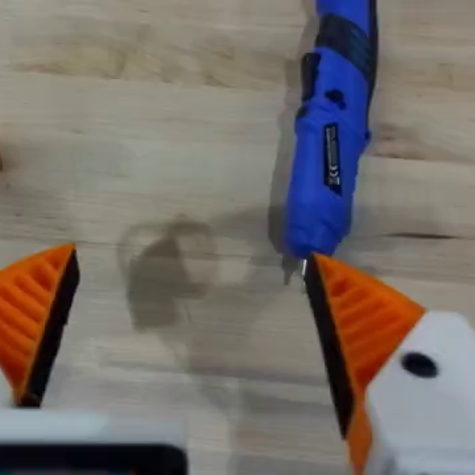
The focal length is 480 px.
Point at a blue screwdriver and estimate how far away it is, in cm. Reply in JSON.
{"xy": [339, 65], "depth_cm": 34.2}
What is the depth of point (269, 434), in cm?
37.5
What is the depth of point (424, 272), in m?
0.373
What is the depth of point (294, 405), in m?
0.375
